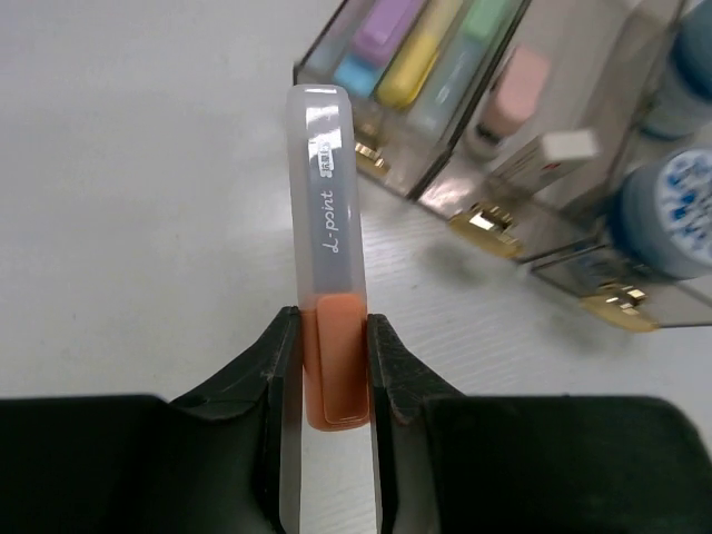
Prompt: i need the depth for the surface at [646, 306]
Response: 22.0 centimeters

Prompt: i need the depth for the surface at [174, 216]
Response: 23.5 centimeters

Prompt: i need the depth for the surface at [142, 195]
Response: 23.4 centimeters

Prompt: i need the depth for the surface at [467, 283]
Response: 25.6 centimeters

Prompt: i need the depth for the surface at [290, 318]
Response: 13.3 centimeters

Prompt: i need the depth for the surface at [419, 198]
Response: 25.1 centimeters

